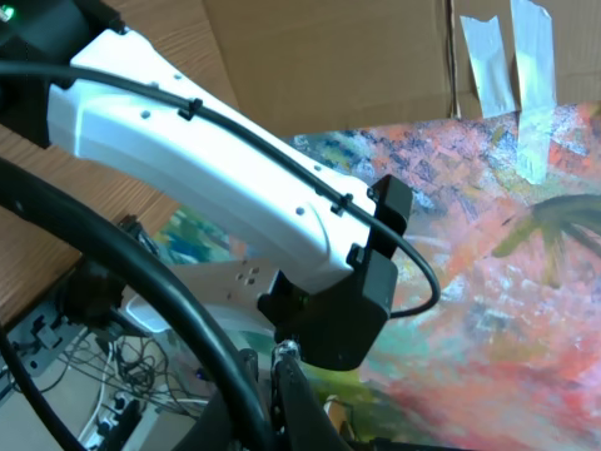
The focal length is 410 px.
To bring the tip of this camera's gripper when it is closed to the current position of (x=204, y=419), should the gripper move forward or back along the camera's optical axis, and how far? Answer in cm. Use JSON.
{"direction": "back", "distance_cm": 3.4}

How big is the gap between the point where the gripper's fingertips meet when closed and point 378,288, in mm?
143

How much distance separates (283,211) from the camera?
223 mm

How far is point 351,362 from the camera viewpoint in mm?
276

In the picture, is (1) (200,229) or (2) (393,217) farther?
(1) (200,229)

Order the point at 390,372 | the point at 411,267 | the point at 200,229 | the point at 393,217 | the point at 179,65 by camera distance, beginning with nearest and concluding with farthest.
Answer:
the point at 393,217 < the point at 179,65 < the point at 411,267 < the point at 200,229 < the point at 390,372

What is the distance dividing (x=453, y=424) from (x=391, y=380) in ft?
0.85

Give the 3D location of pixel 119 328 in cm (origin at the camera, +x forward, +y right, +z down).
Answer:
(40.6, -18.7, 10.7)

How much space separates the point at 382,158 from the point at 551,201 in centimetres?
32.9

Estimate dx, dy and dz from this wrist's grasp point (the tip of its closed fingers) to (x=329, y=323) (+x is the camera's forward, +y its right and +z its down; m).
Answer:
(0.153, 0.025, 0.026)

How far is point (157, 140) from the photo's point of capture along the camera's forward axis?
203mm

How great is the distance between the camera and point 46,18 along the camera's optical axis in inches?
7.50

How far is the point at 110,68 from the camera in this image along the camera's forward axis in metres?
0.20

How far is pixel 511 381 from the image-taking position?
1159 millimetres

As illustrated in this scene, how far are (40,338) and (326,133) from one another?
0.66 m

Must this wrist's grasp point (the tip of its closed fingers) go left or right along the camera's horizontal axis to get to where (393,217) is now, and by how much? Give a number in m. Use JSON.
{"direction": "right", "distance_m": 0.068}

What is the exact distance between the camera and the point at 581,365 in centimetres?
103.5

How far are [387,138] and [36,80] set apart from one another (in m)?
0.75

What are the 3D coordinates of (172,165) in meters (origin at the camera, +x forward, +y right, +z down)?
(0.213, -0.069, -0.032)

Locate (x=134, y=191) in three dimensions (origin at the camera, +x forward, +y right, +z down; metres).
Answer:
(0.629, -0.264, -0.055)

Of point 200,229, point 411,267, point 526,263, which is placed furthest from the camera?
point 200,229

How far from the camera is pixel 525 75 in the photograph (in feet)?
2.27

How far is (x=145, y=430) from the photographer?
158.5 cm

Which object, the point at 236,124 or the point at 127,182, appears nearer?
the point at 236,124

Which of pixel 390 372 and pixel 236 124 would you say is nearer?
pixel 236 124

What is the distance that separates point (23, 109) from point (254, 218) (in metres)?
0.13

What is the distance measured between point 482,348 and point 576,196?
512mm
